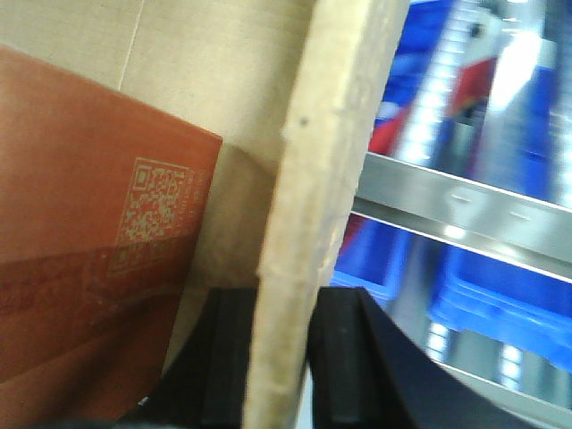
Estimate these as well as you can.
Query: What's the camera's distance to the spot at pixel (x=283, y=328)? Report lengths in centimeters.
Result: 7.3 centimeters from the camera.
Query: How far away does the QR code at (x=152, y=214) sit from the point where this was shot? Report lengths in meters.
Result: Roughly 0.150 meters from the viewpoint.
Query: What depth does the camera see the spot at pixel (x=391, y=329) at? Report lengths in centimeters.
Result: Roughly 8.8 centimeters from the viewpoint.
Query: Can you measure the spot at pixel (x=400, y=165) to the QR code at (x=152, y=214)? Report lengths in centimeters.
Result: That's roughly 30.0 centimeters.
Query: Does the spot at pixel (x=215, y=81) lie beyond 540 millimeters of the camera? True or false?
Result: false
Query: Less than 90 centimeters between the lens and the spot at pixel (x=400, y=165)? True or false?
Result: true
